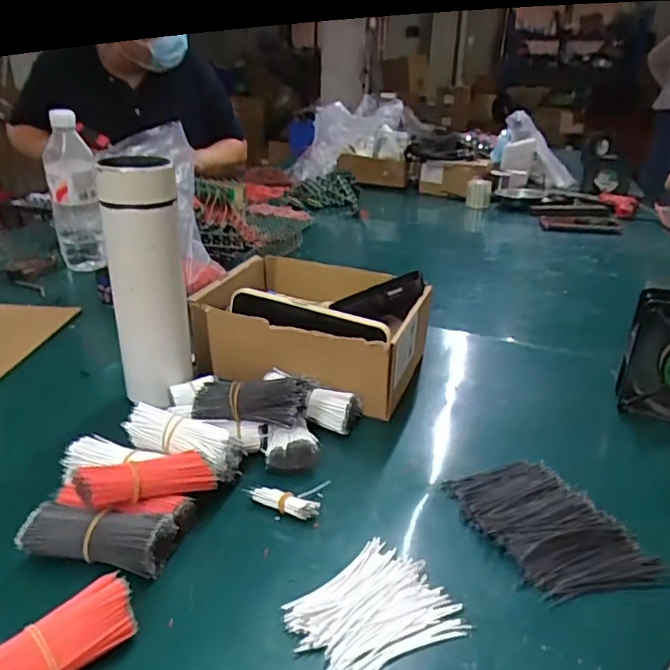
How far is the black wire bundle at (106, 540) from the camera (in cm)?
37.1
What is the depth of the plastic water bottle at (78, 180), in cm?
77.7
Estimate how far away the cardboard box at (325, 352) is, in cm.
59.9
